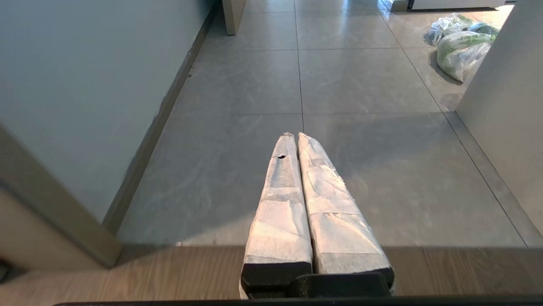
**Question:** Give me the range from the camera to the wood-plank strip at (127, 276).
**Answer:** 758 millimetres.

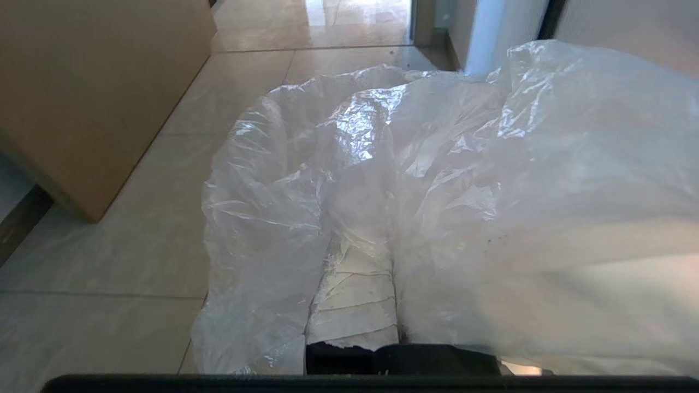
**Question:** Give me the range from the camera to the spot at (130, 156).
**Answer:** 1139 millimetres.

